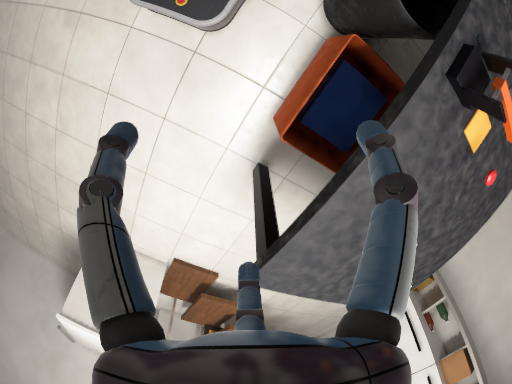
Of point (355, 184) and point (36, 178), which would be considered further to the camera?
point (36, 178)

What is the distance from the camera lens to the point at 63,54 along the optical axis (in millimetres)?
756

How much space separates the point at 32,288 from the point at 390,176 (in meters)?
3.41

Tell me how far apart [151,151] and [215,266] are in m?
1.16

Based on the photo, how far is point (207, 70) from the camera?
3.136ft

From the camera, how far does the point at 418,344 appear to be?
133.8 centimetres

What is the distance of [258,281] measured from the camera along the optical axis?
6.28 inches

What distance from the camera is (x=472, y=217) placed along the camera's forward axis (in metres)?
0.61

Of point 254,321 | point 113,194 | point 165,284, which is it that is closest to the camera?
point 113,194

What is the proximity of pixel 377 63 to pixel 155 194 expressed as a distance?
1500 mm

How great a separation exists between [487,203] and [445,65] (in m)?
0.73

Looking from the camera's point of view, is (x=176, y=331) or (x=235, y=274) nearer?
(x=235, y=274)

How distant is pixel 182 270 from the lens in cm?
180.9

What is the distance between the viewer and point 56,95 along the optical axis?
35.21 inches

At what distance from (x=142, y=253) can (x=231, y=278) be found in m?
0.87

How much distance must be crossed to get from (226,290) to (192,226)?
97.1 cm

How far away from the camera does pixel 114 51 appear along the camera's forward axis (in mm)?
827

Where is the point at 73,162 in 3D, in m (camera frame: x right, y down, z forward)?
(-1.333, -0.215, 1.187)

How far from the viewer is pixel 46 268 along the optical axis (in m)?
1.80

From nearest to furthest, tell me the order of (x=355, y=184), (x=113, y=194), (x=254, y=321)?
(x=113, y=194), (x=254, y=321), (x=355, y=184)

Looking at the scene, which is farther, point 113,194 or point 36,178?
point 36,178

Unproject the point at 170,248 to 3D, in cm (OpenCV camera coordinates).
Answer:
(-72.3, 47.8, 170.3)

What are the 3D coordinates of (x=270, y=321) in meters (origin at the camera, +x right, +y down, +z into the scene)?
(0.205, 1.829, 2.697)
